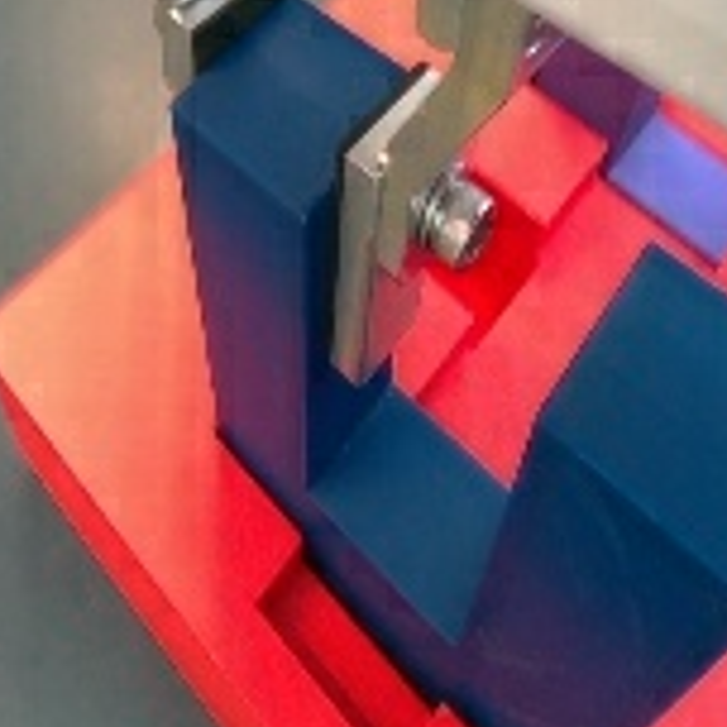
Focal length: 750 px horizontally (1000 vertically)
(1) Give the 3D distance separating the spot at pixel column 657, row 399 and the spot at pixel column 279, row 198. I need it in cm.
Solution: 5.8 cm.
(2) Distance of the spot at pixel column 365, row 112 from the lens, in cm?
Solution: 12.7 cm.
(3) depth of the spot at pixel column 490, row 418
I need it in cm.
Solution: 20.4 cm.
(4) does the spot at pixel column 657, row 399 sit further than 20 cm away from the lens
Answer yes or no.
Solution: No.
